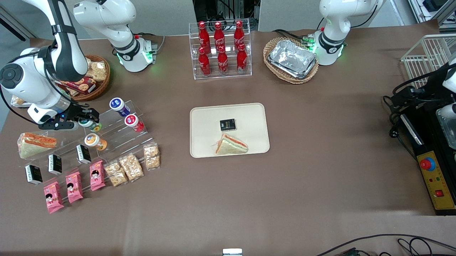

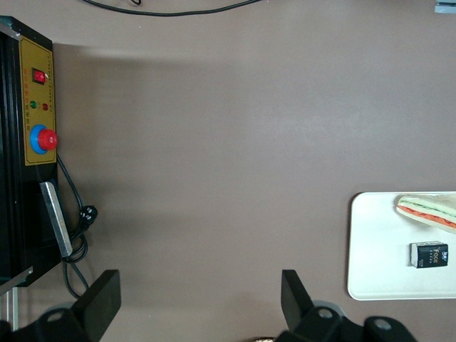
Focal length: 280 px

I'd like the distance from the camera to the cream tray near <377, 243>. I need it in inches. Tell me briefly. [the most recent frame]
The cream tray near <377, 243> sits 24.1 in from the camera.
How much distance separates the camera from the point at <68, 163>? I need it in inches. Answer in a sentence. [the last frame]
From the lens, the point at <68, 163> is about 22.1 in away.
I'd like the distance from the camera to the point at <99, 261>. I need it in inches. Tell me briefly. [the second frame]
The depth of the point at <99, 261> is 23.5 in.
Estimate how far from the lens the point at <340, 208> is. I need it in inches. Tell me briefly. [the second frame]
The depth of the point at <340, 208> is 23.8 in.
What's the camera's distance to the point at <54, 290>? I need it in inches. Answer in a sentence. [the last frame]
The distance between the lens and the point at <54, 290> is 23.4 in.
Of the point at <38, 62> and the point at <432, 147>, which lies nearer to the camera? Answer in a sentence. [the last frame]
Of the point at <432, 147> and the point at <38, 62>, the one nearer the lens is the point at <38, 62>.
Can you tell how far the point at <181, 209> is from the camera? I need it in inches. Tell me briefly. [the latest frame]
The point at <181, 209> is at a depth of 23.1 in.
